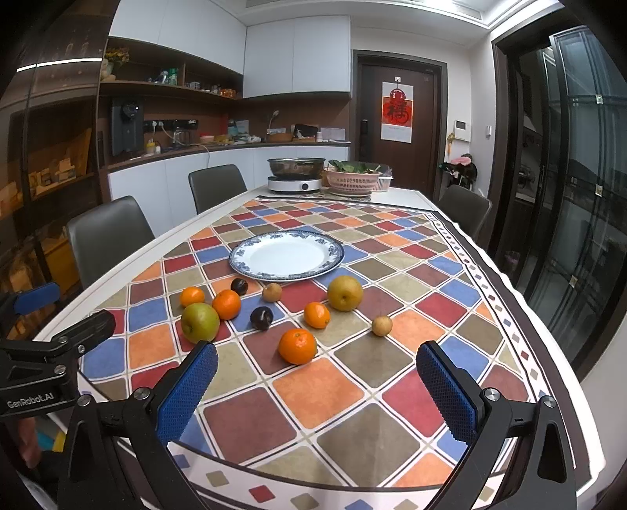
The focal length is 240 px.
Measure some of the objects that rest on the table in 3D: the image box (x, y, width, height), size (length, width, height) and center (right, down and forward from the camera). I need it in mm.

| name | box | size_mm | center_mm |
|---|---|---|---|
| orange tangerine | [278, 328, 39, 37] | [36, 26, 33] | [-17, 97, 233] |

